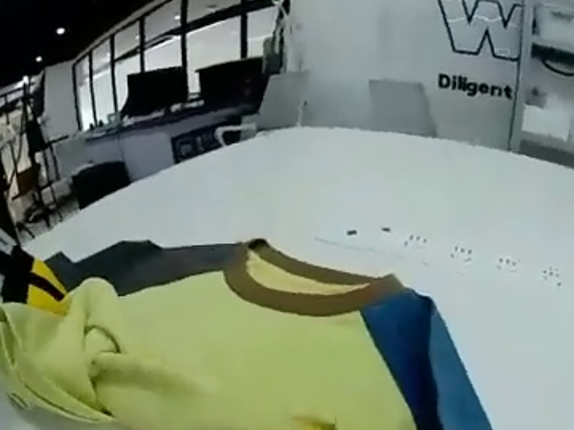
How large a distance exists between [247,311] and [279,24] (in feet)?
8.037

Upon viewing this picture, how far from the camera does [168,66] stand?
12.550 feet

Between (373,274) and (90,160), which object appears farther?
(90,160)

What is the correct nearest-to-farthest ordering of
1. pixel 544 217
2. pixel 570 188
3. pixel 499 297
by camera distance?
1. pixel 499 297
2. pixel 544 217
3. pixel 570 188

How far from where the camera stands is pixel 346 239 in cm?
30.7

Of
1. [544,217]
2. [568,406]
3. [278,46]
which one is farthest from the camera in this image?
[278,46]

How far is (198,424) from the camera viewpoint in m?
0.123

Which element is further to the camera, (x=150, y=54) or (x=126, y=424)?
(x=150, y=54)

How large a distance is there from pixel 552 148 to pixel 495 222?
1727 mm

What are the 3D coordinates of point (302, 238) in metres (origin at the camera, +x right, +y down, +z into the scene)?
(0.015, 0.022, 0.320)

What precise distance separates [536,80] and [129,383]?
2501 millimetres

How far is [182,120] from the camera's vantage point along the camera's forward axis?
199.8cm

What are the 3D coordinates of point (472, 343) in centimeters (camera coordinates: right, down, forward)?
(11.2, 7.5, 17.0)

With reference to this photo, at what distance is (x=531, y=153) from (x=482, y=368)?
192.7 centimetres

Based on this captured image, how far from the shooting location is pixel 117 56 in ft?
13.963

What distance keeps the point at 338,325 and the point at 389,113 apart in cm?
173.6

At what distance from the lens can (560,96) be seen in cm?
159.6

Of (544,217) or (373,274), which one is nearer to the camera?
(373,274)

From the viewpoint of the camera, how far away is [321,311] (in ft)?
0.680

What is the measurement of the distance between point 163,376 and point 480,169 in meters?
0.580

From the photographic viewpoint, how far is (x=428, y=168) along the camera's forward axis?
1.739 feet

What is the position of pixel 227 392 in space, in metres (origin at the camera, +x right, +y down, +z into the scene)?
(-0.032, 0.083, 0.144)

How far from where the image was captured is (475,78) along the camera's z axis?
195.7 centimetres
